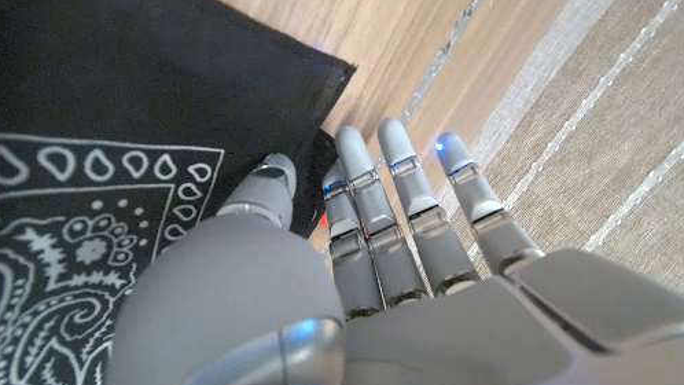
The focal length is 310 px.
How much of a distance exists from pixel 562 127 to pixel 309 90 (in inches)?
16.70

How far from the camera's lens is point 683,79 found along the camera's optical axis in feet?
1.19

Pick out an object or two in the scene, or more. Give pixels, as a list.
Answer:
- bandana (69, 172)

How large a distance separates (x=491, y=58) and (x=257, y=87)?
26.8cm

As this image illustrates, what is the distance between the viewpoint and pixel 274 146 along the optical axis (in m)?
0.14

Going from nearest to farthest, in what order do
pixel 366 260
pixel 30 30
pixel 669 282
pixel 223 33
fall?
pixel 30 30
pixel 223 33
pixel 366 260
pixel 669 282

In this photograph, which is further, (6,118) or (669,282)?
(669,282)

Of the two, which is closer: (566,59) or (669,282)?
(669,282)

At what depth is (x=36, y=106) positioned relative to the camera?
0.07 m

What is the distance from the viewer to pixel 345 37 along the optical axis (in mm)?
138

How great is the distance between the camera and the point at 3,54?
6.6cm

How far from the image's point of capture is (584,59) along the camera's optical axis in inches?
16.28

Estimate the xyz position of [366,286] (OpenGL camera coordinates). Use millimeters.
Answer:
(9, -34, -117)

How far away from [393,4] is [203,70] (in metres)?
0.10

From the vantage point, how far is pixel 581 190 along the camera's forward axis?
0.40 meters

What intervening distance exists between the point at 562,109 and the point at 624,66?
0.08 meters

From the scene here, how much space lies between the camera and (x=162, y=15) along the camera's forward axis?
3.29 inches

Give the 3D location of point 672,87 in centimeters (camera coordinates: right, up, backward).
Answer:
(39.3, 11.4, -36.5)
